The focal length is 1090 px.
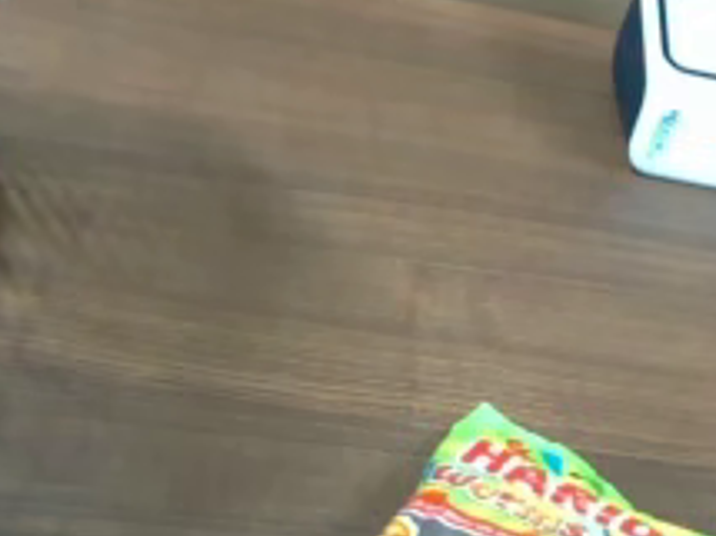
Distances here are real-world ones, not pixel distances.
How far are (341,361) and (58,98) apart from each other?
22.6 centimetres

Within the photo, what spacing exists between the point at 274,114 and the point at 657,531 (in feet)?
1.05

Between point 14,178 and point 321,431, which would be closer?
point 321,431

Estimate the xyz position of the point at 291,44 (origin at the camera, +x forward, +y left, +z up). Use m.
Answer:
(0.675, 0.041, 0.141)

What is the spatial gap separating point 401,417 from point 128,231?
0.16m

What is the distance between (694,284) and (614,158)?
0.11 meters

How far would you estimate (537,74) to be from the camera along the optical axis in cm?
70.4

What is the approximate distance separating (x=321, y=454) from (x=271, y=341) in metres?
0.06

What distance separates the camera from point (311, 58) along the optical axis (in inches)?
26.37

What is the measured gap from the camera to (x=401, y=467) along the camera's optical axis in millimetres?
467

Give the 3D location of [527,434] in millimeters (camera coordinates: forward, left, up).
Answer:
(465, -72, -69)

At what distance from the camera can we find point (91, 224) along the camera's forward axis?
1.744ft

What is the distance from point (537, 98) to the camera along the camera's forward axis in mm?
684

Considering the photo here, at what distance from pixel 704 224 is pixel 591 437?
192mm

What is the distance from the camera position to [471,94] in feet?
2.21

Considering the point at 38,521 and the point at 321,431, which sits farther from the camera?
the point at 321,431

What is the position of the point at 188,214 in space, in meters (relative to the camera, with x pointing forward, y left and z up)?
(0.548, 0.085, 0.028)

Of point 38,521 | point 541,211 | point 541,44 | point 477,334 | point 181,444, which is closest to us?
point 38,521

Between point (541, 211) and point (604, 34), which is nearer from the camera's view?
point (541, 211)

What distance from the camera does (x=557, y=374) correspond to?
20.52 inches

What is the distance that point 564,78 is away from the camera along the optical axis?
2.332 feet

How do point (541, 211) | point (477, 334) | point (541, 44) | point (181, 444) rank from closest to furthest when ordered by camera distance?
point (181, 444) → point (477, 334) → point (541, 211) → point (541, 44)

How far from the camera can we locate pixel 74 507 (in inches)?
16.70
